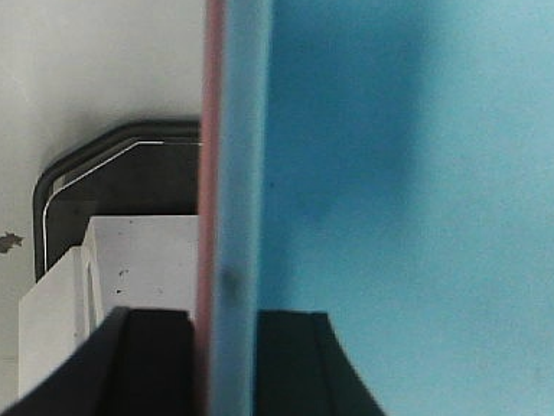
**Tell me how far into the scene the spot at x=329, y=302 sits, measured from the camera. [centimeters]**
16 cm

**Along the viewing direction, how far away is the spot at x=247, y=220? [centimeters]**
10 cm

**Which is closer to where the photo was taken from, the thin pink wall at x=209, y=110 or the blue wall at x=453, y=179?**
the thin pink wall

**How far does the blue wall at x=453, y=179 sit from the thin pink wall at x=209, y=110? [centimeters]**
8 cm

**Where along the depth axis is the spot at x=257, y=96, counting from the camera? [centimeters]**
10 cm

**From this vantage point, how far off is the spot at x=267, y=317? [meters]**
0.11 m

